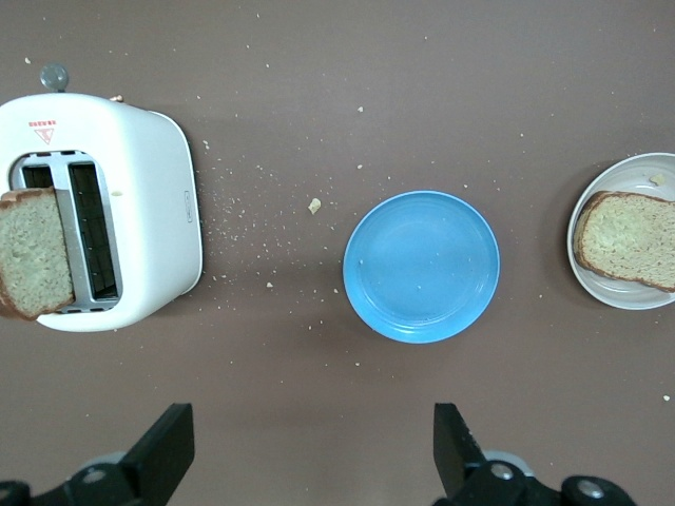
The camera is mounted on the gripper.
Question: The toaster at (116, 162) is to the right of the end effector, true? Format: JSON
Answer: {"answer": false}

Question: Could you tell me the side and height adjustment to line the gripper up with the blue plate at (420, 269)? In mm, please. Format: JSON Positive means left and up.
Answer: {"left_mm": -113, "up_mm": 14}

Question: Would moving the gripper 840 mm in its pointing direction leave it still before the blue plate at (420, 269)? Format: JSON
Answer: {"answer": false}

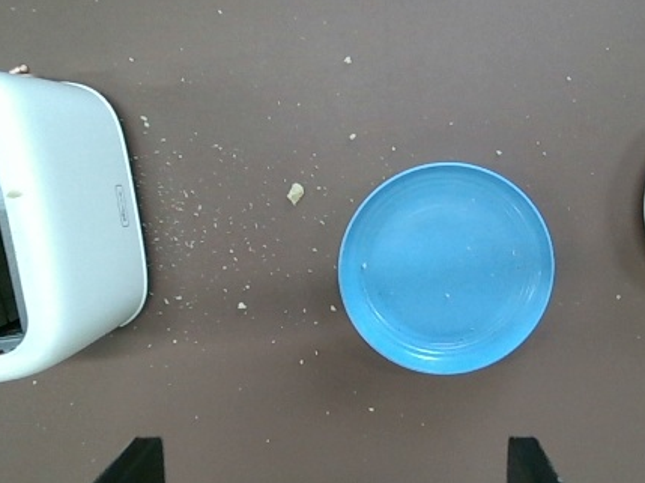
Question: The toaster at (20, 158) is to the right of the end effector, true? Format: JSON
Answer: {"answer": false}

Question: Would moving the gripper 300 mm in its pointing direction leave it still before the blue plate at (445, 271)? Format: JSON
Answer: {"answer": true}

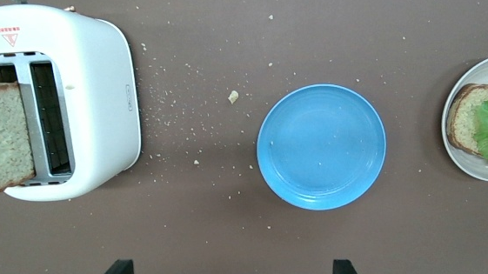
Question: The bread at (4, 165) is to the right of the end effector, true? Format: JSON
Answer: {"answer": false}

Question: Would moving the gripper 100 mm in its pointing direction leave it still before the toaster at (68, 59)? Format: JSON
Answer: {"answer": true}

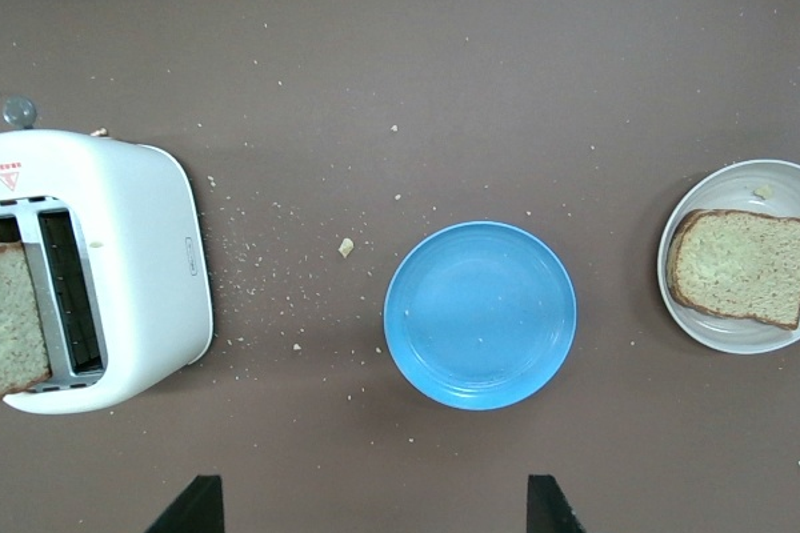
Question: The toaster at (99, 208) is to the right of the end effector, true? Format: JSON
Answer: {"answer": false}

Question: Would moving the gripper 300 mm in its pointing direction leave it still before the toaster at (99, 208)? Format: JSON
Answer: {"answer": false}

